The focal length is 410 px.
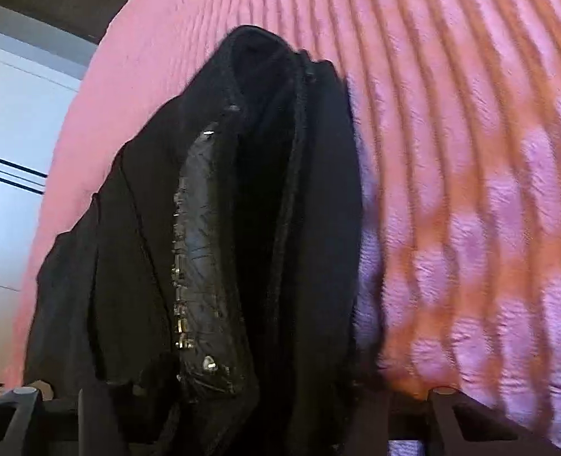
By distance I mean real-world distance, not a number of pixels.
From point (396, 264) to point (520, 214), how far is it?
0.155 ft

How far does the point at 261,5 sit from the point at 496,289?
0.840 ft

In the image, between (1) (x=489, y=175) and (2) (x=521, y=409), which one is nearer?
(2) (x=521, y=409)

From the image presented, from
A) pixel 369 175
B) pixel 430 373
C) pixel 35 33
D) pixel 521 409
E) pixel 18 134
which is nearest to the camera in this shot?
pixel 521 409

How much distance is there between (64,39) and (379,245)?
349.4cm

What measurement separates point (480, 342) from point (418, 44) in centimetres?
12.0

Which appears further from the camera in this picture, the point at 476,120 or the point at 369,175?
the point at 369,175

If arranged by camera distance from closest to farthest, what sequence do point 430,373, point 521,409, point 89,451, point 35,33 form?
point 89,451 < point 521,409 < point 430,373 < point 35,33

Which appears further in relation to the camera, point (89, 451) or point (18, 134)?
point (18, 134)

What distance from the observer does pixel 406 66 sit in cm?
16.0

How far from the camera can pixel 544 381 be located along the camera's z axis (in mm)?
93

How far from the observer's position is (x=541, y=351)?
0.317 feet

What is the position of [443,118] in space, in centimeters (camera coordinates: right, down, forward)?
(6.0, -4.1, 14.2)

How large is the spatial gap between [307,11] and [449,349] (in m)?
0.204

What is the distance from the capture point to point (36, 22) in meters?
2.617

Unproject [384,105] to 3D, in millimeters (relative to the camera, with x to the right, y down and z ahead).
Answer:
(43, -51, 165)

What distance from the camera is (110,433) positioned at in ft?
0.208

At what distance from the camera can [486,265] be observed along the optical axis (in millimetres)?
117

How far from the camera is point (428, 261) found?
133 millimetres

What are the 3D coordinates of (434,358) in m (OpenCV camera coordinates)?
(0.050, 0.040, 0.122)

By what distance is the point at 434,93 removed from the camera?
147 millimetres

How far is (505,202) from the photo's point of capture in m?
0.117

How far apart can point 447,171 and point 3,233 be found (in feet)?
5.371
